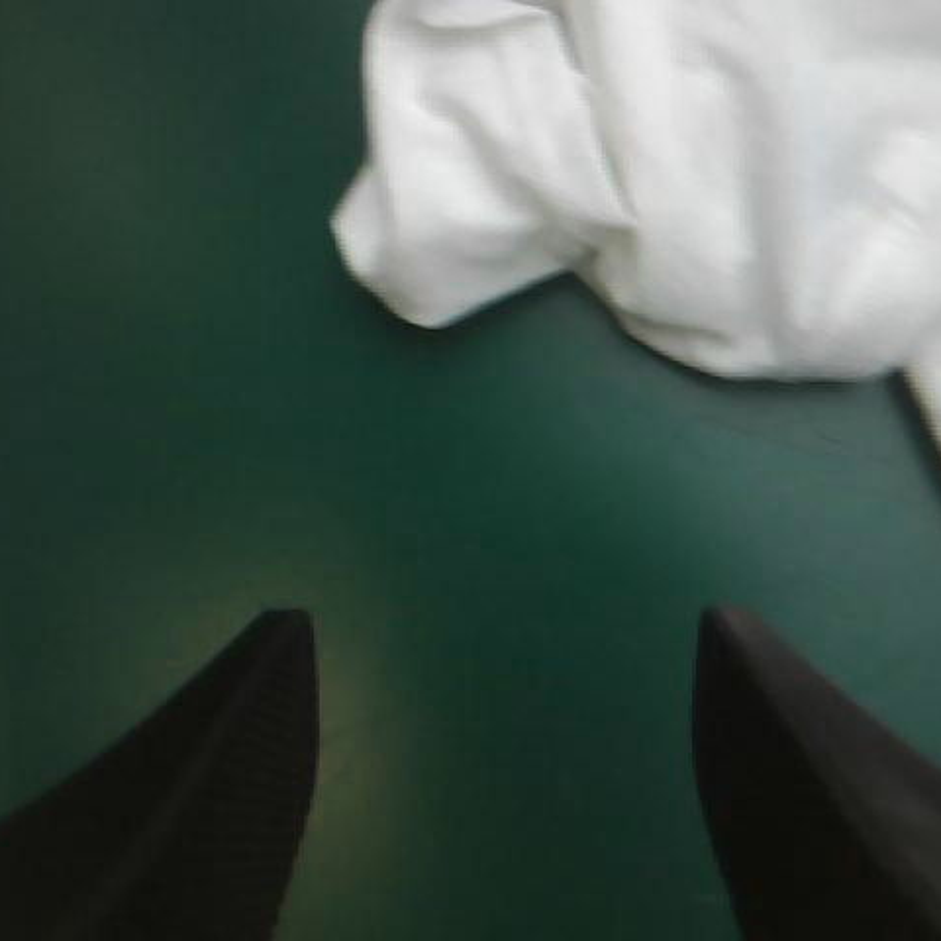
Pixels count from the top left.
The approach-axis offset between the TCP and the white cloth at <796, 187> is 0.196 m.
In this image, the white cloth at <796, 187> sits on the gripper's right.
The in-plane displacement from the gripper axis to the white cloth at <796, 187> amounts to 0.088 m right and 0.035 m up.
